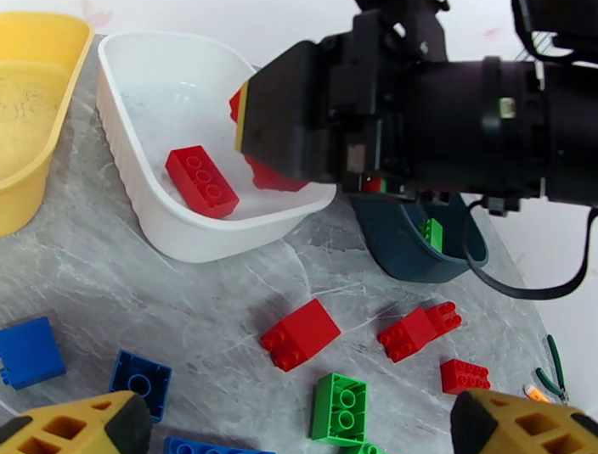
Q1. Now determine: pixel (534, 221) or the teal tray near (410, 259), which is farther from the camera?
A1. Pixel (534, 221) is the farther one.

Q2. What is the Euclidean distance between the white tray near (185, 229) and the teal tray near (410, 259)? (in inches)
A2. Around 8.6 inches.

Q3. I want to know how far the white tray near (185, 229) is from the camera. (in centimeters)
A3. 20.5 centimeters, roughly.

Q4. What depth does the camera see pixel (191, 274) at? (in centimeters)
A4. 24.6 centimeters.

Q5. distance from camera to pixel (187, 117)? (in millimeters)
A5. Around 341 millimeters.

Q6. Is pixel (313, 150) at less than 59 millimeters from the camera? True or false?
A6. false

